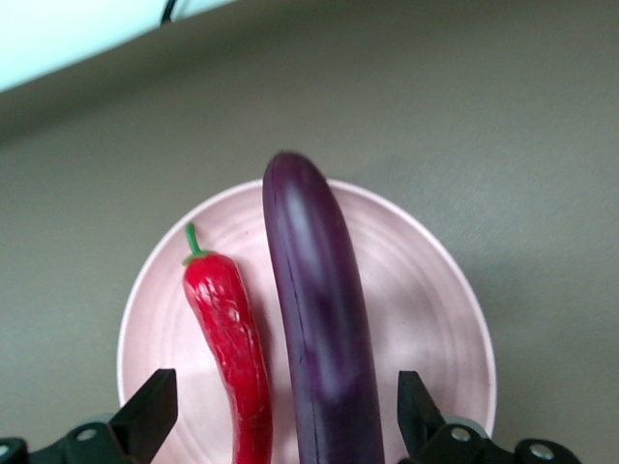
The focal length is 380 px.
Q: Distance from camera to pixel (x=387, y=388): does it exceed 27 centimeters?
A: Nope.
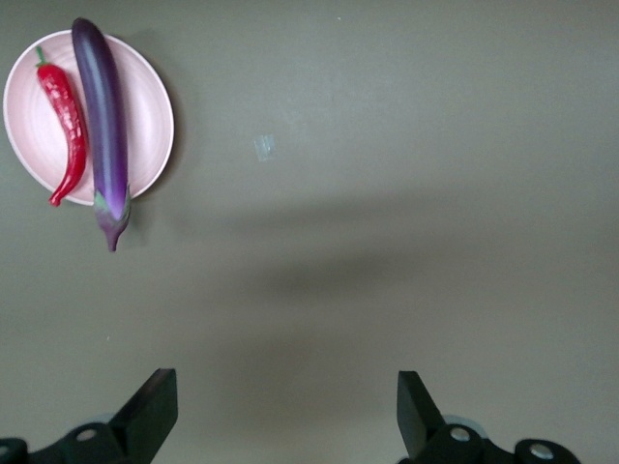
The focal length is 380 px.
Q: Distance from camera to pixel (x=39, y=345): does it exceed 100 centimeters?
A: Nope.
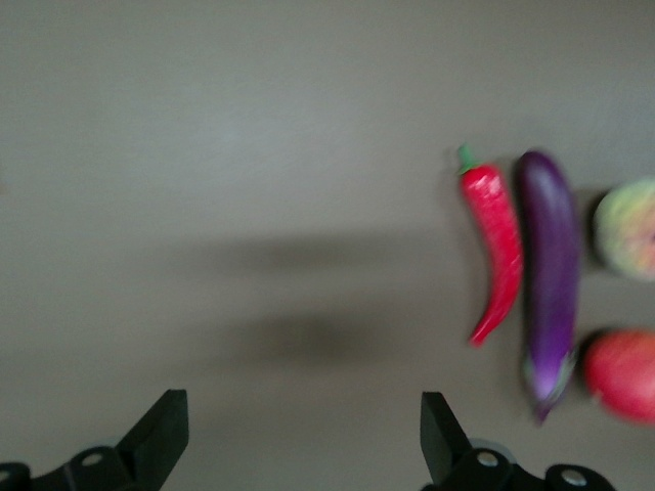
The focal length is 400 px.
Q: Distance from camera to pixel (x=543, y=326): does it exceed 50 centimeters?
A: Nope.
